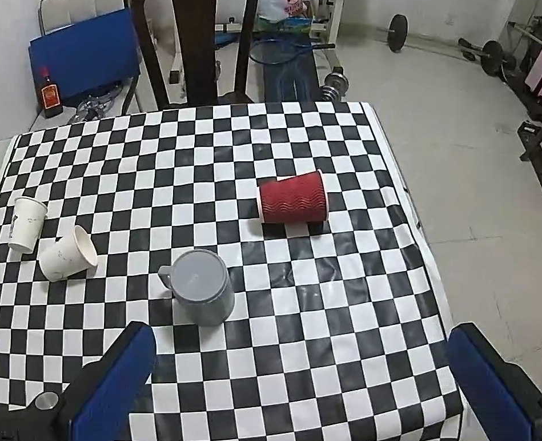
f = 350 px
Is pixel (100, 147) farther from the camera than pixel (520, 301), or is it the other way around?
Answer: pixel (520, 301)
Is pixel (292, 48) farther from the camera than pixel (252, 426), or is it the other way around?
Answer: pixel (292, 48)
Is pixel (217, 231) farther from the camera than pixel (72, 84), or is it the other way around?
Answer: pixel (72, 84)
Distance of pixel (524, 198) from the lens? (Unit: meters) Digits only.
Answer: 1.73
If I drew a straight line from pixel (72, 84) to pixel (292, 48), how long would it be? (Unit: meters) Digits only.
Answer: 1.32
